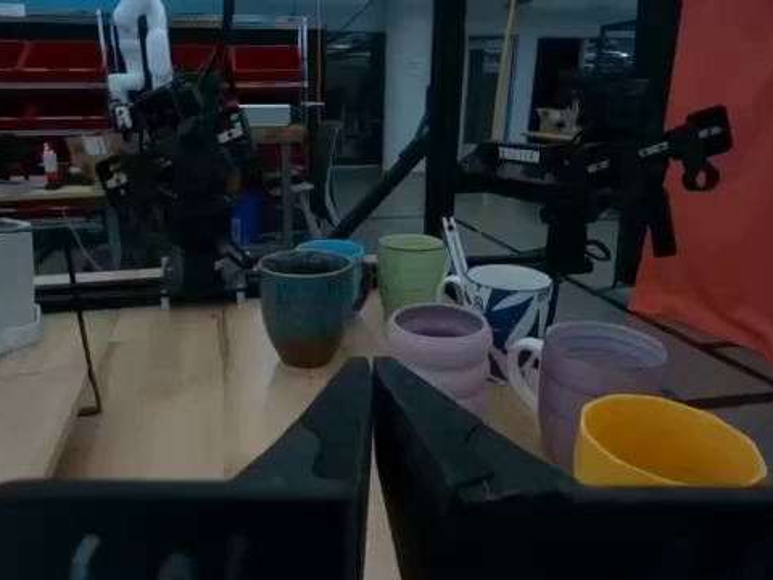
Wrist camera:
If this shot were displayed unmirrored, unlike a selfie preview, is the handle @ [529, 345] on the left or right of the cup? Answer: left
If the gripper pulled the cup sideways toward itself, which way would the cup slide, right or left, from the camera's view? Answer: left
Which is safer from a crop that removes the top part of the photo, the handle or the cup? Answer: the cup
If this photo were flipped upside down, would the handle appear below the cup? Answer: yes
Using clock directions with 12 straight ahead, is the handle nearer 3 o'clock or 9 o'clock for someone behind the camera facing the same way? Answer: 3 o'clock
